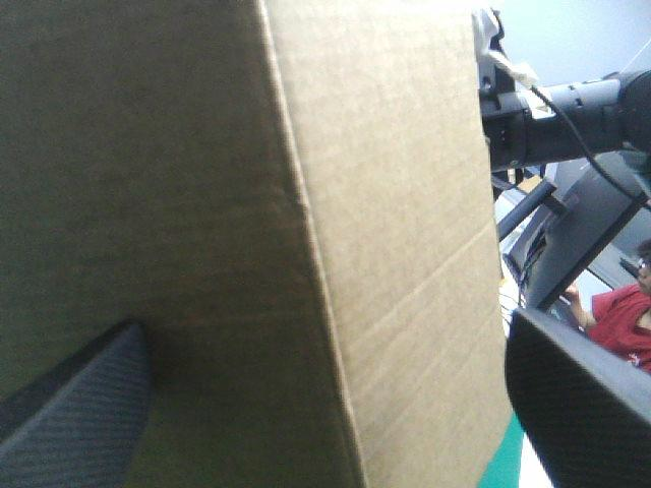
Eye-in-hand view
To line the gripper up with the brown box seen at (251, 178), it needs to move 16 millimeters left.
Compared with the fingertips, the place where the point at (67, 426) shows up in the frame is lower.
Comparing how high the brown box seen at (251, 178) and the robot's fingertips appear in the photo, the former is higher.
